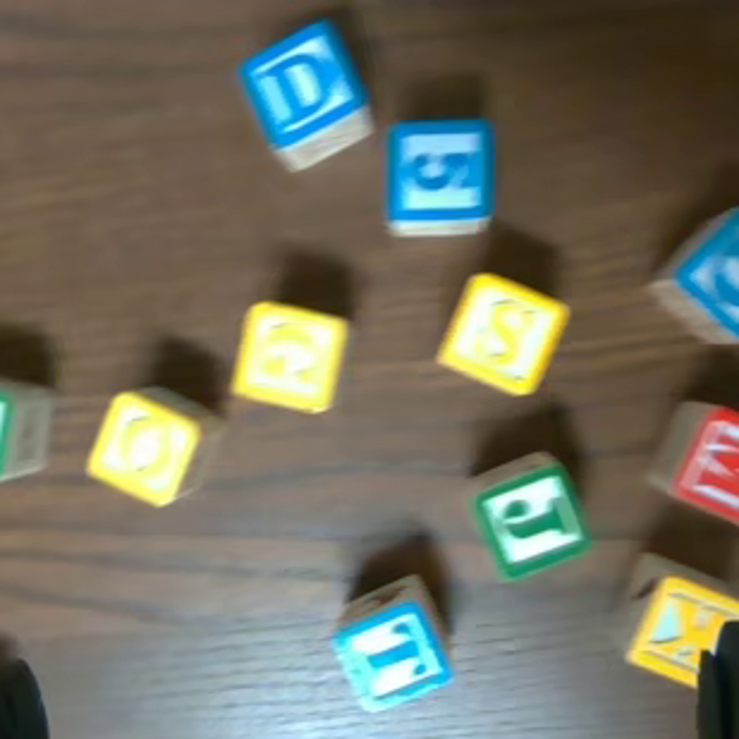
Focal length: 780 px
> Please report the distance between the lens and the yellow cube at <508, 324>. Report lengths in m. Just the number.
0.240
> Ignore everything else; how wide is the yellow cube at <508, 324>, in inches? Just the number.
1.3
